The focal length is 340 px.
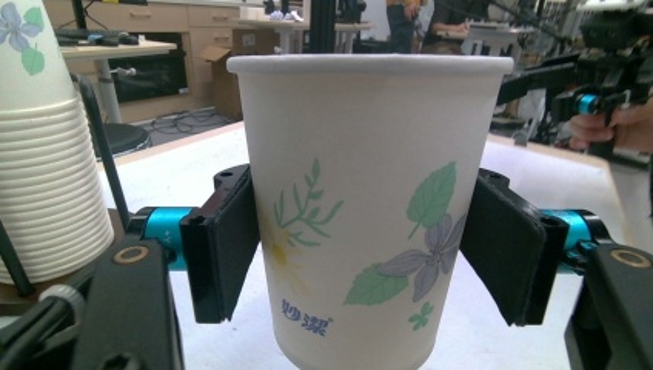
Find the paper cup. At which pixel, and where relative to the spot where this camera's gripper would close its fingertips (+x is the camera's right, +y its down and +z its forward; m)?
[368, 208], offset (-0.001, -0.002, -0.044)

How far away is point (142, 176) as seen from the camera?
37.6cm

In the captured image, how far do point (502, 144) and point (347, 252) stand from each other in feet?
1.903

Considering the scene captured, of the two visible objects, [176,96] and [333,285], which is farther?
[176,96]

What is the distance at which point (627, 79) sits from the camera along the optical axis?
0.997ft

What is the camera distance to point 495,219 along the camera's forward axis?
0.263 ft

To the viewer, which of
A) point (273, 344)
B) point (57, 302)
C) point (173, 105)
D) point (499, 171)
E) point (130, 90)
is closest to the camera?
point (57, 302)

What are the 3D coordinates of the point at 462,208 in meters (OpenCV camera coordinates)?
(0.033, 0.006, 0.080)

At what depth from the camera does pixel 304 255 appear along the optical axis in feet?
0.256

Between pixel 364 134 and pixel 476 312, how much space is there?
21.6 centimetres

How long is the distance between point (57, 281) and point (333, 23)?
4.604ft

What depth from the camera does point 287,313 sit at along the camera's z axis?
8.9cm

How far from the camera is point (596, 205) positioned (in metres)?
0.384

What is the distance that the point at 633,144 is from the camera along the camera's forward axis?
34.8cm

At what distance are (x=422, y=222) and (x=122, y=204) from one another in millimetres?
233

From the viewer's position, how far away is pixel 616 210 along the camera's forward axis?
0.377m

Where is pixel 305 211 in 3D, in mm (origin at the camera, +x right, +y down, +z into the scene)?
(-5, 6, 73)

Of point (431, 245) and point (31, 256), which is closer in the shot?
point (431, 245)
